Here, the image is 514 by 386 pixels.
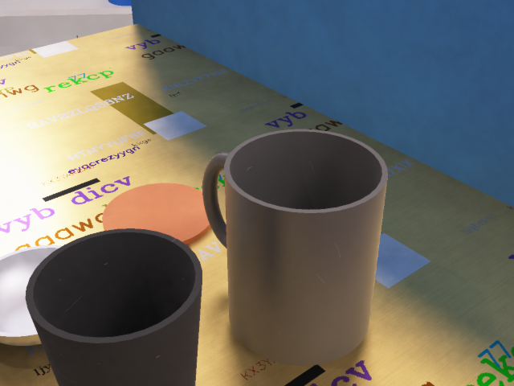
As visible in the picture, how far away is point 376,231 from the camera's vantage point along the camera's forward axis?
14.03 inches

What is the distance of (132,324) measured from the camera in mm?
328

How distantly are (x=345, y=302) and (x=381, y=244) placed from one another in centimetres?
12.4

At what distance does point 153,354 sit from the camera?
0.847 feet

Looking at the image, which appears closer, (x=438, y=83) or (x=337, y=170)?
(x=337, y=170)

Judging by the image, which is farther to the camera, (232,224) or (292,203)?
(292,203)

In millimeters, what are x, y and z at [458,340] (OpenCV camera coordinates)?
(122, 89, 399)

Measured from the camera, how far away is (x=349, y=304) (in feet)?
1.205

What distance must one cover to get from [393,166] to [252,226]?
0.261m

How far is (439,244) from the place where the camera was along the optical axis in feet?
1.573

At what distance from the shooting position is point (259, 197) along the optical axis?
41.2 cm

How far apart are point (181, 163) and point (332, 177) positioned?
0.664 ft

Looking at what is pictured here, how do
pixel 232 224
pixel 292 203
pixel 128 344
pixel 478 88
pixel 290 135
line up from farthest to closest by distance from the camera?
1. pixel 478 88
2. pixel 292 203
3. pixel 290 135
4. pixel 232 224
5. pixel 128 344

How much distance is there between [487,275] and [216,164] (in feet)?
0.658

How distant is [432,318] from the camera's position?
1.362ft

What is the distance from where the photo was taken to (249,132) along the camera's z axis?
0.625 meters

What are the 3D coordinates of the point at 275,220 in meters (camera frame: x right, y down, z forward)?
(0.009, 0.014, 0.331)

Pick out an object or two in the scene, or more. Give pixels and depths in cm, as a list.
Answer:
- mug [299, 253]: 33.9 cm
